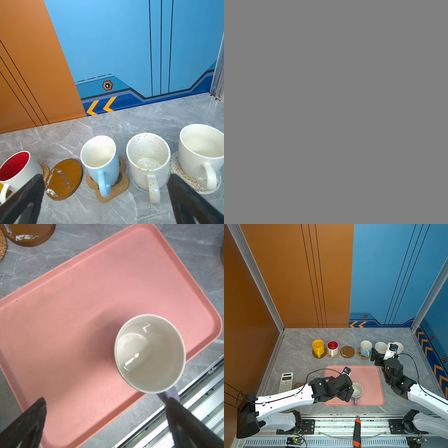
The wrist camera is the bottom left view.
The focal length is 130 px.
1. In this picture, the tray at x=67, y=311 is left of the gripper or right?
Left.
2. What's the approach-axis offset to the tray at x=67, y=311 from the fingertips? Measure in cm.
17.1 centimeters.
